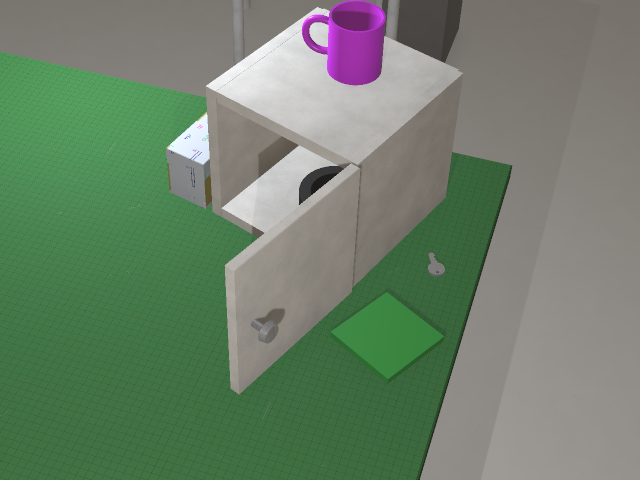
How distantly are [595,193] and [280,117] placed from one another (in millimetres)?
1457

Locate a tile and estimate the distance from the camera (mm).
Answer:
[387, 337], 1438 mm

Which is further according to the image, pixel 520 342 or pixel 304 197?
pixel 520 342

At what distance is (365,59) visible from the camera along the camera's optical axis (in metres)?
1.434

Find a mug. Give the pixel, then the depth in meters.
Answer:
(349, 47), 1.420 meters

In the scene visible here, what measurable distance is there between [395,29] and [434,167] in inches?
51.60

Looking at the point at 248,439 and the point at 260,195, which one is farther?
the point at 260,195

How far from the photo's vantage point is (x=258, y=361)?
54.17 inches

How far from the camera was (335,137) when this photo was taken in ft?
4.545

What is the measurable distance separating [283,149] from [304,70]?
0.200 metres

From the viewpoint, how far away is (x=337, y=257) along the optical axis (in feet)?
4.641

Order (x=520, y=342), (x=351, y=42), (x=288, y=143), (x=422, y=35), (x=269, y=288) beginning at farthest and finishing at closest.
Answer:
(x=422, y=35), (x=520, y=342), (x=288, y=143), (x=351, y=42), (x=269, y=288)

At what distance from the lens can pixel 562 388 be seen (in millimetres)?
2270

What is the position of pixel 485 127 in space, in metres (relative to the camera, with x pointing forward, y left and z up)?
(2.850, -0.417, 0.283)

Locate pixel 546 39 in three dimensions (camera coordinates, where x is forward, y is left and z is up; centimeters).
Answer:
(312.9, -62.6, 55.4)

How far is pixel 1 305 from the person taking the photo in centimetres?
147.2

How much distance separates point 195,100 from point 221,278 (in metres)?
0.388

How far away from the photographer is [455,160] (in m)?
1.700

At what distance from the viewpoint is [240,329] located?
129.9 centimetres
